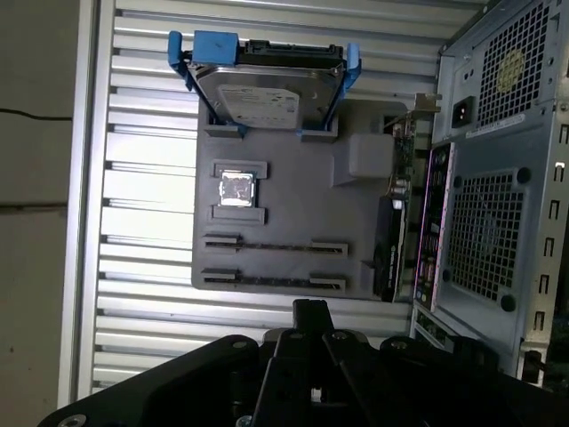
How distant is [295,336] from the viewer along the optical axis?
0.115 m

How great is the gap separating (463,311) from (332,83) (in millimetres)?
199

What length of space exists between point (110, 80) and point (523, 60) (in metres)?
0.372

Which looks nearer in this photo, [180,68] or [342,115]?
[180,68]

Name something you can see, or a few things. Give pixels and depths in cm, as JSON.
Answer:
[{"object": "small square silver chip", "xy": [237, 189], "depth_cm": 35.0}, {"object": "black expansion card", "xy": [390, 253], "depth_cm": 29.6}]

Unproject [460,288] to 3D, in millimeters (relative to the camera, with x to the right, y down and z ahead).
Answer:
(141, 57, 282)

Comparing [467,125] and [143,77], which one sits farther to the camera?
[143,77]

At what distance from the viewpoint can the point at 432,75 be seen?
0.364 meters

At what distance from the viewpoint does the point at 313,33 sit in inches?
14.23

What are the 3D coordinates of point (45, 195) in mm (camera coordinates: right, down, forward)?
(-794, -75, 1154)

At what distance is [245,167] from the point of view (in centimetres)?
35.2

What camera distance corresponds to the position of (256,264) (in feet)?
1.194

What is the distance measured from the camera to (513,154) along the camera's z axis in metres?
0.231

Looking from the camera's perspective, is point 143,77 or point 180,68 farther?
point 143,77

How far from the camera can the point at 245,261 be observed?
0.364 meters

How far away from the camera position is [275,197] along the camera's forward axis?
361mm

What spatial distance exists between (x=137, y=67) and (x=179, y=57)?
0.617ft

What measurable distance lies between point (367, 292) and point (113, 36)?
376 millimetres
